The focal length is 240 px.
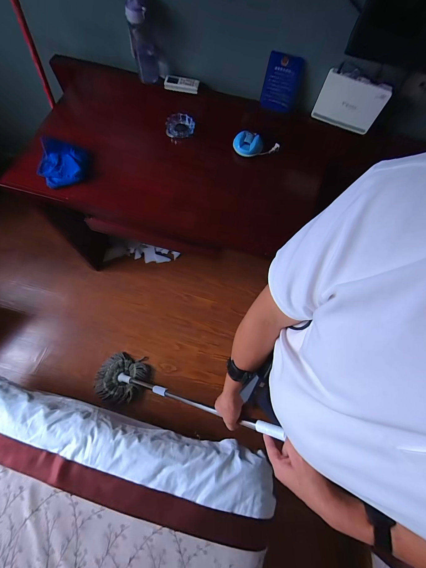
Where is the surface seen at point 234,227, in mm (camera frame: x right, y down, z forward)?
(120, -311, 1346)

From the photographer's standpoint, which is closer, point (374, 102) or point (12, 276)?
point (374, 102)

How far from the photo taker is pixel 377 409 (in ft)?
0.702

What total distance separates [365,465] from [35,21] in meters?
1.698

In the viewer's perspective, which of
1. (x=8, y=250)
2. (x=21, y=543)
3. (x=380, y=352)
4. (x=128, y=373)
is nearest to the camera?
(x=380, y=352)

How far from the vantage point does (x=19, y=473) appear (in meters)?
0.778

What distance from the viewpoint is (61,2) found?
87.5cm

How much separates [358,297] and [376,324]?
0.026 meters

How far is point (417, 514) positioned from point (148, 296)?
5.046ft

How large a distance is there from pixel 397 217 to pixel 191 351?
139.7cm

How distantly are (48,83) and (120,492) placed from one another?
1.554 m

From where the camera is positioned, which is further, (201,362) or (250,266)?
(250,266)

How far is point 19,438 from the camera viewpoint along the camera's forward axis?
2.667ft

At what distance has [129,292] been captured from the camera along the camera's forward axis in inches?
64.39

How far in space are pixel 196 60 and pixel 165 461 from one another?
140.2cm

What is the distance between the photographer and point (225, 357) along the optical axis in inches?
58.33

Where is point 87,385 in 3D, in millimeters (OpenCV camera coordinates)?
(-721, 585, 1411)

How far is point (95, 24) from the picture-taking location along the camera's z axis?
902 millimetres

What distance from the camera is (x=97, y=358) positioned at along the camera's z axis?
147.0 centimetres

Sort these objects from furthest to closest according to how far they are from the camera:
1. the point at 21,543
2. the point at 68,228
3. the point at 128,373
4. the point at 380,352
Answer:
the point at 68,228, the point at 128,373, the point at 21,543, the point at 380,352

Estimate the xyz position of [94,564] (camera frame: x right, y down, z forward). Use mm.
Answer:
(-347, 823, 719)

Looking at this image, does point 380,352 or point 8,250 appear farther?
point 8,250

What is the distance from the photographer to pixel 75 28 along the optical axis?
94.7cm
